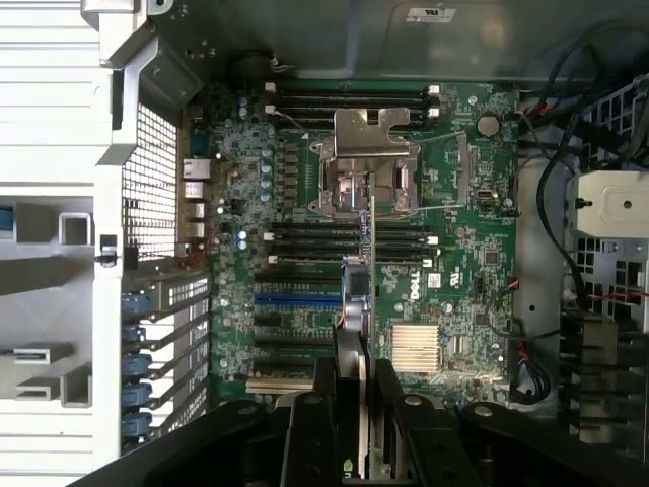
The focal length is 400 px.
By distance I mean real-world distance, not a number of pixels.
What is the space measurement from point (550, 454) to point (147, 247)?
0.864 ft

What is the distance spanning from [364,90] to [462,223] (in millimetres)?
153

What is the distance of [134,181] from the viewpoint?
0.248 meters

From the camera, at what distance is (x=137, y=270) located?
0.865 feet

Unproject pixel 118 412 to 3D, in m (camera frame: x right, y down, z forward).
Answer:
(-0.120, 0.096, 0.230)

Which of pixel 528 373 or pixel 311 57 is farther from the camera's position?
pixel 528 373

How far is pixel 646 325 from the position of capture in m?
0.284

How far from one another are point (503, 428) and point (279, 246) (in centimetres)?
29.0

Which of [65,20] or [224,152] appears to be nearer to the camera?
[224,152]

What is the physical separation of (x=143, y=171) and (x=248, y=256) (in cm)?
13.6

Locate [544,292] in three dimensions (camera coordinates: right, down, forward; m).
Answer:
(0.211, 0.043, 0.380)

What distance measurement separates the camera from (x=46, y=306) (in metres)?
0.400

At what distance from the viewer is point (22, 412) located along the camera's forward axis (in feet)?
1.352

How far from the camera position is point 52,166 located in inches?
15.99

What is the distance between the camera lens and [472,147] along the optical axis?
1.200 ft

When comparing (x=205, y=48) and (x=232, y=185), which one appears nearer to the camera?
(x=205, y=48)

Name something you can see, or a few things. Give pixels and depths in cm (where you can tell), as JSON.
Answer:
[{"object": "gpu", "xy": [356, 305], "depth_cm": 14.6}, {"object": "CPU socket", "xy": [363, 161]}, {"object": "motherboard", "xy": [456, 254], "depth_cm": 36.9}]

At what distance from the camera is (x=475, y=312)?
370 mm
